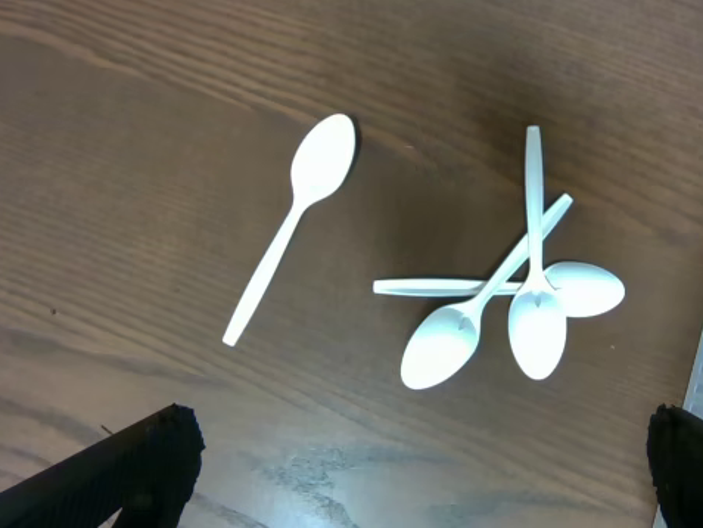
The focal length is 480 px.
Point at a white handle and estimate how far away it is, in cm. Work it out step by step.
Position in the image: (266, 269)
Endpoints: (228, 343), (297, 206)
Apparent size = √((297 - 228)² + (343 - 206)²) = 153 px
Real size ≈ 10.1 cm
Depth = focal length × real size / apparent size = 480 × 10.1 / 153 = 31.7 cm
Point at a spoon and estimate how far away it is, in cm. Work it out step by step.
Position in the image: (324, 152)
Endpoints: (240, 297), (349, 117)
Apparent size = √((349 - 240)² + (297 - 117)²) = 210 px
Real size ≈ 14.1 cm
Depth = focal length × real size / apparent size = 480 × 14.1 / 210 = 32.2 cm
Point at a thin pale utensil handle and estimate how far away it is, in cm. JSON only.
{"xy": [557, 210], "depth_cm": 33.0}
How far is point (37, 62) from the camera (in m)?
0.342
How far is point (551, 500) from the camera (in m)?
0.298
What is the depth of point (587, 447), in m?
0.304
